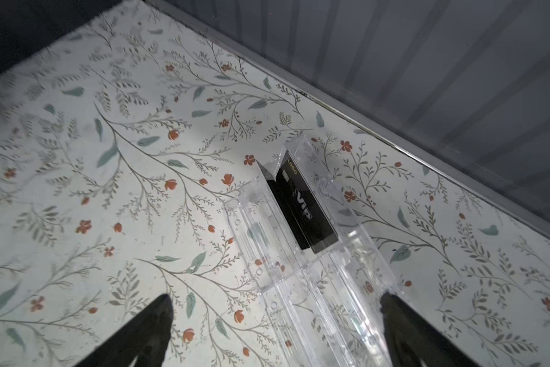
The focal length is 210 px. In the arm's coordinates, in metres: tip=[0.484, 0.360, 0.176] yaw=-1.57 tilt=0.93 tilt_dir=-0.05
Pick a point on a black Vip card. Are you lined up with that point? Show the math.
Black Vip card: at (312, 230)
Going straight down, the gripper lands at: (271, 304)
Gap right in the picture: about 0.033 m
Gap up in the picture: about 0.057 m
Picture right, in the arm's axes = (cos(yaw), sin(yaw)) = (cos(-1.57), sin(-1.57)) = (0.001, -1.000)
Picture up, in the arm's axes = (-sin(yaw), cos(yaw)) = (1.000, 0.001)
Move = gap right * picture right + gap up * picture up = 0.033 * (0.001, -1.000) + 0.057 * (1.000, 0.001) = (0.057, -0.033) m
Target = tip + move = (0.484, 0.360) + (0.057, -0.033) = (0.541, 0.327) m
Distance to move = sqrt(0.057^2 + (-0.033)^2) = 0.066 m
Lined up (within 0.02 m)? 0.066 >= 0.02, so no
